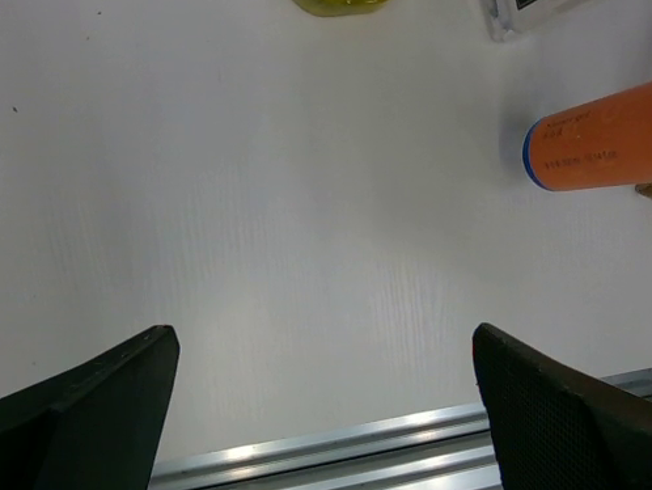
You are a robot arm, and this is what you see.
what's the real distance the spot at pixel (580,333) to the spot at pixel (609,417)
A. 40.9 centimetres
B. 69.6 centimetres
A
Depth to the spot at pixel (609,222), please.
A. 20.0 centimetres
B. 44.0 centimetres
B
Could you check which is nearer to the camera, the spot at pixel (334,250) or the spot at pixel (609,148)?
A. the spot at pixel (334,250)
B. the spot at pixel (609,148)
B
